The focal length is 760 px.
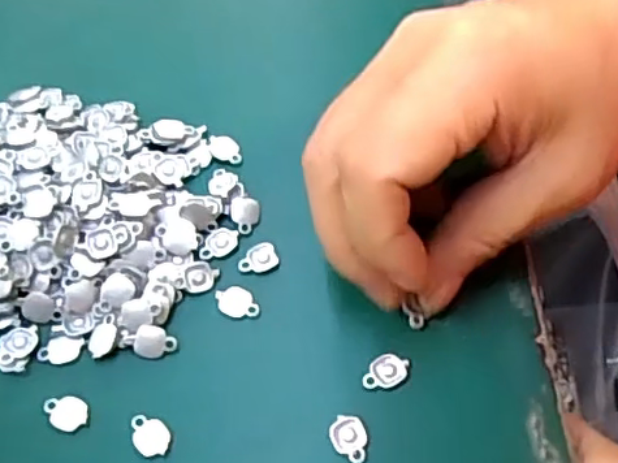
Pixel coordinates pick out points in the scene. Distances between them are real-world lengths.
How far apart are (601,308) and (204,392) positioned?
0.660 feet

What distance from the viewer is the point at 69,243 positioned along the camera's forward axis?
240 mm

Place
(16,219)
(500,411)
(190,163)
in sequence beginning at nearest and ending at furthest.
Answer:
(500,411) < (16,219) < (190,163)

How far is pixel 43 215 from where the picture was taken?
24.3 cm

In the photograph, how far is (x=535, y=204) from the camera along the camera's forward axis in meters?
0.21

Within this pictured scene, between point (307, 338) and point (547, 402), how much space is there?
7.3 centimetres

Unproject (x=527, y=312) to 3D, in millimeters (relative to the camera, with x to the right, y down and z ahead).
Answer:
(68, 25, 235)

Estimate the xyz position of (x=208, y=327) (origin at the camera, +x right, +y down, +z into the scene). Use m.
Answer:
(-0.031, 0.030, 0.237)

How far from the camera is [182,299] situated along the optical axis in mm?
241

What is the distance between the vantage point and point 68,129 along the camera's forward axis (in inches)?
10.61

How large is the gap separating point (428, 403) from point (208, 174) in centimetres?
10.8

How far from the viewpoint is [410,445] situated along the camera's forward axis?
0.21 metres

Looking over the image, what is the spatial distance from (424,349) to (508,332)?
2.6cm

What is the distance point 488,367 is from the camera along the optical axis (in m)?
0.23

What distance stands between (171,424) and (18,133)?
0.12m

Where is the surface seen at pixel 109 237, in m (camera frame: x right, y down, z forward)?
(-0.063, 0.002, 0.241)

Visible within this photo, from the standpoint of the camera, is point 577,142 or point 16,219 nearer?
point 577,142

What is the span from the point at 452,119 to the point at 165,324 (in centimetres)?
11.0

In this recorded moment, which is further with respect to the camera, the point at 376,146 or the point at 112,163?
the point at 112,163

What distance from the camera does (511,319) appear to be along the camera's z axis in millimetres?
234

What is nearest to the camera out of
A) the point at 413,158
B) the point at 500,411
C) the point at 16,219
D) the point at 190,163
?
the point at 413,158

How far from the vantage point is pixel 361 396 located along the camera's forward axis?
0.730 ft

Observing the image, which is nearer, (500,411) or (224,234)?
(500,411)
